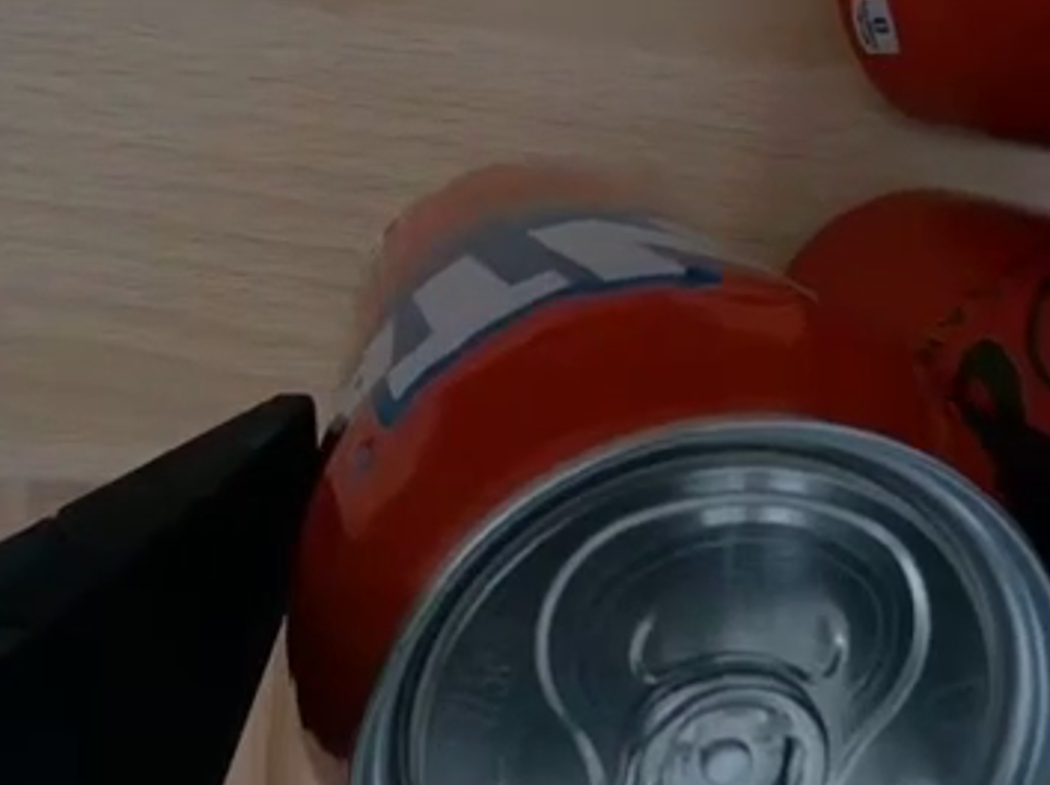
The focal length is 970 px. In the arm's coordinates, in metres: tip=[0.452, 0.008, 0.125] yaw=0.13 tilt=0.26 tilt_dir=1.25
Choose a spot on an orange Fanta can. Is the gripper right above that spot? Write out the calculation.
Orange Fanta can: at (563, 379)
Where the gripper would land: (628, 447)
Error right in the picture ≈ -0.011 m
Error up in the picture ≈ 0.015 m
Picture right, in the arm's axes = (cos(yaw), sin(yaw)) = (cos(0.13), sin(0.13)) = (0.992, 0.130)
Picture up, in the arm's axes = (-sin(yaw), cos(yaw)) = (-0.130, 0.992)
Move = error right × picture right + error up × picture up = -0.011 × (0.992, 0.130) + 0.015 × (-0.130, 0.992) = (-0.013, 0.013) m
New position = tip + move = (0.452, 0.008) + (-0.013, 0.013) = (0.439, 0.021) m
Length of the move = √((-0.013)² + 0.013²) = 0.018 m
Lined up (within 0.02 m)? 0.018 < 0.02, so yes
